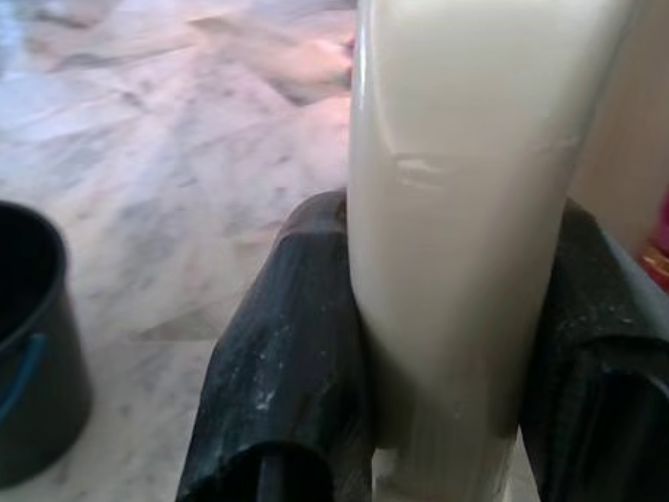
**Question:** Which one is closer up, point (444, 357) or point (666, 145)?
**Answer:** point (444, 357)

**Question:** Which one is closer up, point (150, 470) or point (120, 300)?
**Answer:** point (150, 470)

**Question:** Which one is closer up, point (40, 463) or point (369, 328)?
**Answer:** point (369, 328)

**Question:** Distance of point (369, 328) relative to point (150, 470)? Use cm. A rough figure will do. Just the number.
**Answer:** 88

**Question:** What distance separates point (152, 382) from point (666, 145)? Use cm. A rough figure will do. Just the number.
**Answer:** 89

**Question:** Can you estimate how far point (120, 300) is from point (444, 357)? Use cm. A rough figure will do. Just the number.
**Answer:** 105

